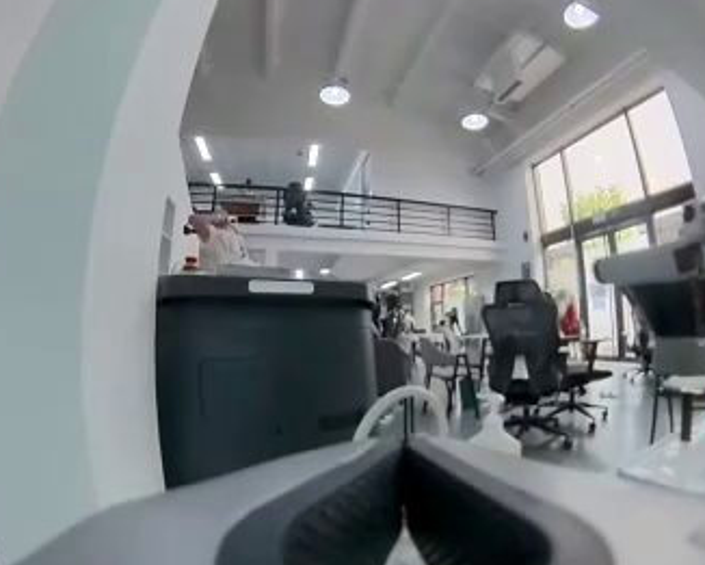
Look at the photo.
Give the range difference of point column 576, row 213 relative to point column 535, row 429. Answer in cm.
274 cm.
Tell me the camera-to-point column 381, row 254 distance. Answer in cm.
601 cm.
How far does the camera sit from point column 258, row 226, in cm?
562 cm.
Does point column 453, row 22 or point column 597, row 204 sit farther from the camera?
Point column 597, row 204.
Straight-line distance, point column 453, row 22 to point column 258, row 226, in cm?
448 cm.
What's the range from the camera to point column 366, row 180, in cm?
592 cm.
